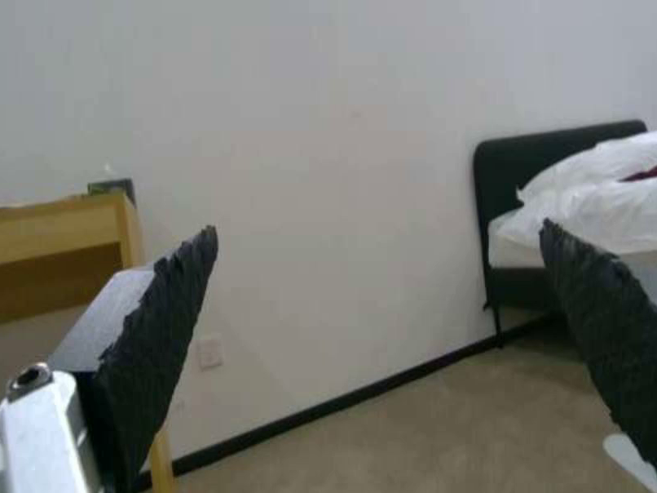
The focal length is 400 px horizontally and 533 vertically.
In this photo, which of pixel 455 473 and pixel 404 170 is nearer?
pixel 455 473

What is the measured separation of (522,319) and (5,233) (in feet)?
6.738

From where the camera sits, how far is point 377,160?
1.741 metres

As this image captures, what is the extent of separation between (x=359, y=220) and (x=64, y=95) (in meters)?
1.113

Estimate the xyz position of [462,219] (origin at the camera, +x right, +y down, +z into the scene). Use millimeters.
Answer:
(650, -96, 1886)

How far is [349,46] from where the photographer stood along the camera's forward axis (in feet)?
5.542

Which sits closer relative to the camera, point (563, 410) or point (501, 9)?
point (563, 410)

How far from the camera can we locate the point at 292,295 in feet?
5.313

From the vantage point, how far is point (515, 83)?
1.977 metres

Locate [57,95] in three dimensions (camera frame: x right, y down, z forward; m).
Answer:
(-0.902, -0.379, 1.367)

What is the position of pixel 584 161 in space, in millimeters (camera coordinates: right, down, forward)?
(1108, -277, 1655)

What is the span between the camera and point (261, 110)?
157.6 centimetres

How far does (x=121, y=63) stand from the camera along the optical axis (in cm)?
142.2

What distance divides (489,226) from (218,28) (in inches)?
53.77

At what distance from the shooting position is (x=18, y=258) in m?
1.017

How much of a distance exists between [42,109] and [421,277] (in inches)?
59.47

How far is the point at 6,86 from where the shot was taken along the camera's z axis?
4.347 feet

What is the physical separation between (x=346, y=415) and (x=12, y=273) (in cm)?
117.8

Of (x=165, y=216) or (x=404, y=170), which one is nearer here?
(x=165, y=216)

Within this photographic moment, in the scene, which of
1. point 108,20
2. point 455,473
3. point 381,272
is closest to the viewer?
point 455,473

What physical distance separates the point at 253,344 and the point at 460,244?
40.35 inches

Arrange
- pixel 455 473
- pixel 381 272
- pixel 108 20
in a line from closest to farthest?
pixel 455 473, pixel 108 20, pixel 381 272

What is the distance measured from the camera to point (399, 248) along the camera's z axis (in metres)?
1.776
